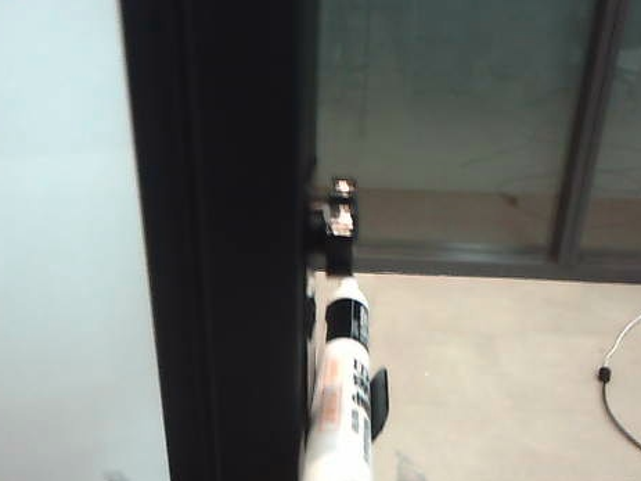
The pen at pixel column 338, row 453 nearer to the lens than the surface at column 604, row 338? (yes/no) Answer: Yes.
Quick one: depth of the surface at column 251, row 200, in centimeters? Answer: I'd estimate 12.0 cm.
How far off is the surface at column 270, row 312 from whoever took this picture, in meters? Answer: Maybe 0.132 m.
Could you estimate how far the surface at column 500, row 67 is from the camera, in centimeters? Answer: 167.9 cm from the camera.
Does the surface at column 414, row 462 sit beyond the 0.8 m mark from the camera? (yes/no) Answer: Yes.
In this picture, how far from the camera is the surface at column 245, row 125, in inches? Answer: Roughly 4.5 in from the viewpoint.
